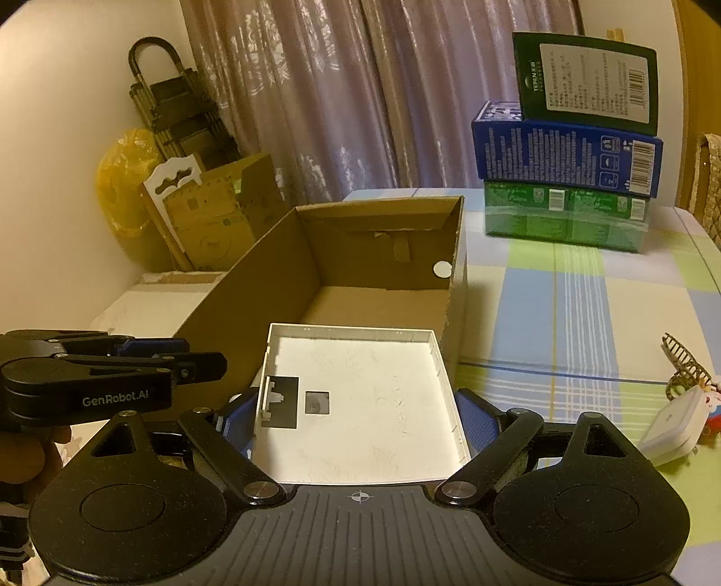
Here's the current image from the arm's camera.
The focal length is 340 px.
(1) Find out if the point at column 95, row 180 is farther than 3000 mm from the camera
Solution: no
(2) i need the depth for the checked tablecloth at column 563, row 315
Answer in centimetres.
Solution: 34.7 cm
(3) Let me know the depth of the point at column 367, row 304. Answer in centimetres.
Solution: 43.7 cm
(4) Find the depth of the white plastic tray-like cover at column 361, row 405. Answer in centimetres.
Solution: 13.3 cm
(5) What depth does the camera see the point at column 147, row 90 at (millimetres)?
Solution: 1176 mm
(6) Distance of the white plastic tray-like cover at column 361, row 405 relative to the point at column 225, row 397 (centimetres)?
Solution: 23.2 cm
